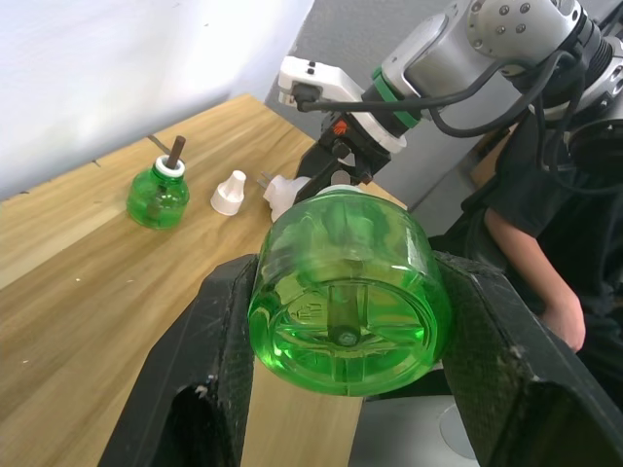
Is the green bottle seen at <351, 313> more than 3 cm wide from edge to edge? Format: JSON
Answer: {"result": true}
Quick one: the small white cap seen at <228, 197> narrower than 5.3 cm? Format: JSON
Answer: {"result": true}
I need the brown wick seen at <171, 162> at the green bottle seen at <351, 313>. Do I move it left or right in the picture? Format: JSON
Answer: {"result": "right"}
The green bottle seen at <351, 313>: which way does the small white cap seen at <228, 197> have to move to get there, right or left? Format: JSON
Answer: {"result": "right"}
